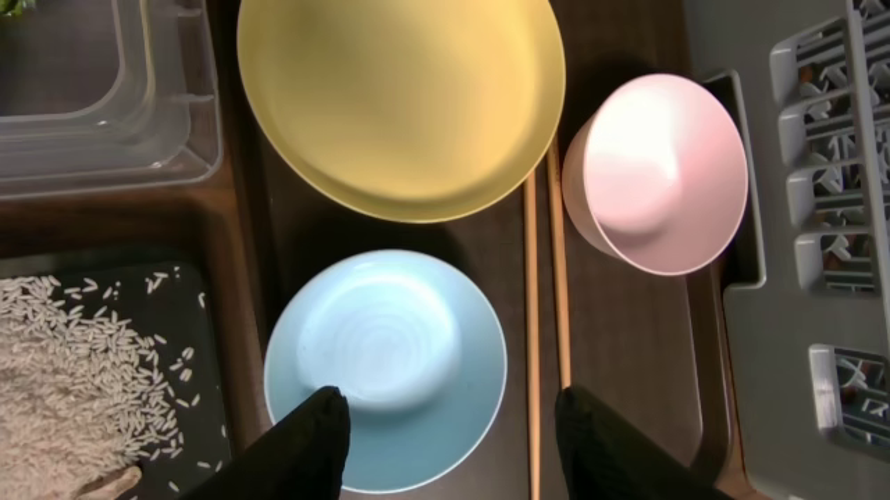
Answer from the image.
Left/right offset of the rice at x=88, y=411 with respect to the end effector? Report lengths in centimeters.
left 18cm

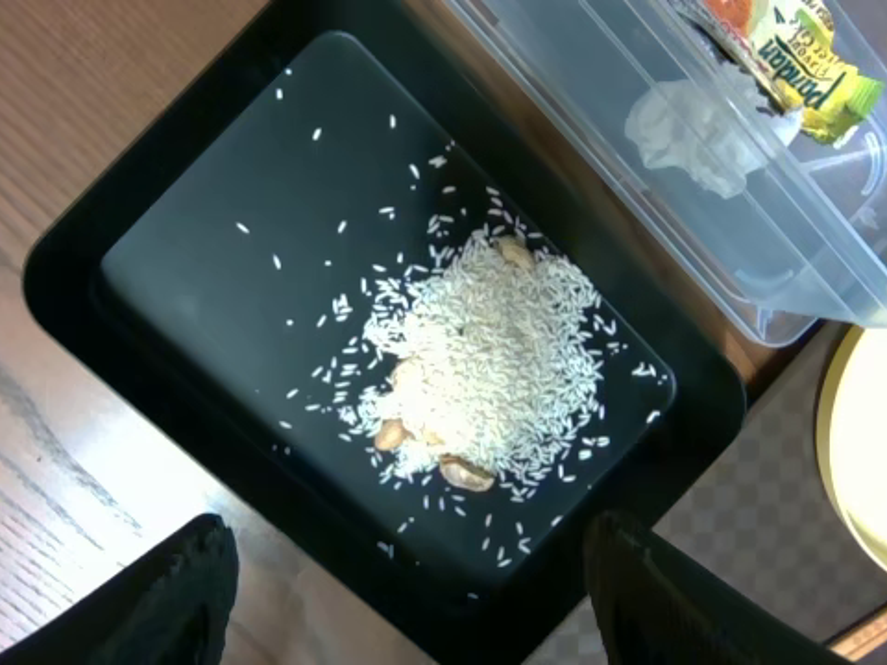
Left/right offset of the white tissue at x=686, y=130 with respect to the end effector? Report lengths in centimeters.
right 11cm

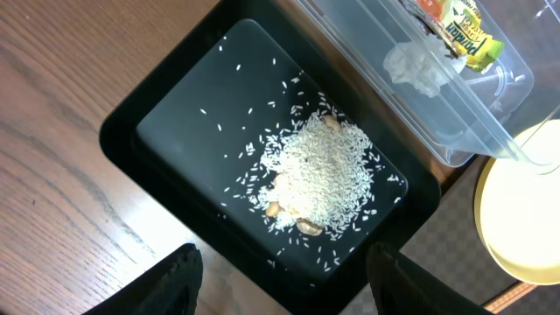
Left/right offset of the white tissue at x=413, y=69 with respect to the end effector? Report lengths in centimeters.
right 11cm

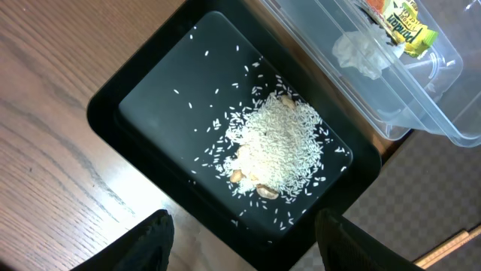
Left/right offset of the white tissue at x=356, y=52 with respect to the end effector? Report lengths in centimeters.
right 11cm

